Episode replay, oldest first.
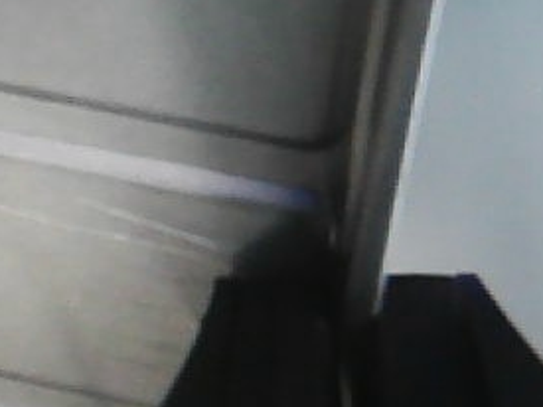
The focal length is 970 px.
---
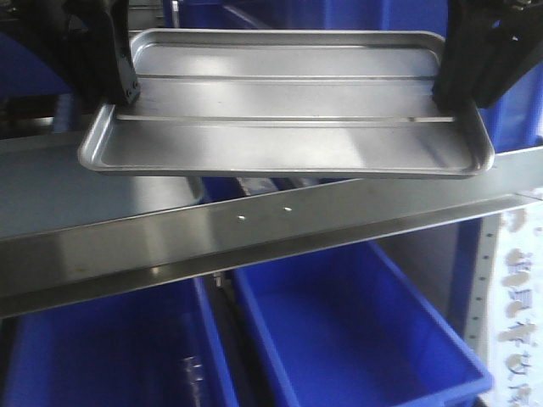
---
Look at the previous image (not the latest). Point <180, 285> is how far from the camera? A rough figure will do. 115 mm.
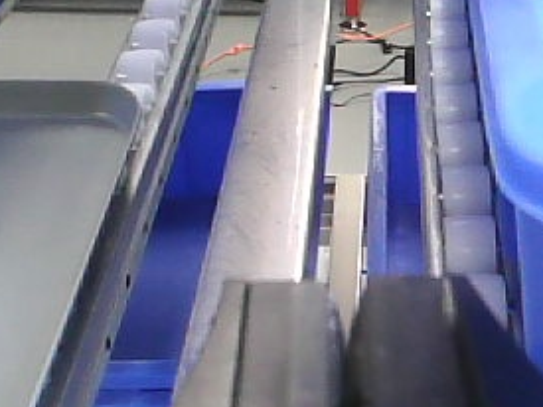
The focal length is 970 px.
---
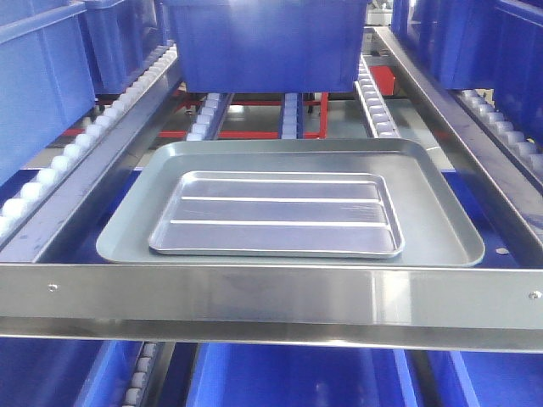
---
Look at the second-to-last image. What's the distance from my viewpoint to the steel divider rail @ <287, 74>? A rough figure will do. 473 mm.
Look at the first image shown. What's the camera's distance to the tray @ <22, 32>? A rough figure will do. 114 mm.
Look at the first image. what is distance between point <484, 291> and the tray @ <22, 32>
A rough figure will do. 60 mm.
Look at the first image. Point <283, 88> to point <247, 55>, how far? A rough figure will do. 5 mm.
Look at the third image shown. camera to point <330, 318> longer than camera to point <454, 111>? No.
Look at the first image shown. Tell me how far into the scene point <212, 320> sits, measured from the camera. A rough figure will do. 99 mm.
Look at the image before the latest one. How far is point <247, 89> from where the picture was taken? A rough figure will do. 461 mm.
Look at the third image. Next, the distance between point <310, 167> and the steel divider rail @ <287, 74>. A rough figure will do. 76 mm.
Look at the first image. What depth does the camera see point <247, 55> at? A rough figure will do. 108 mm.
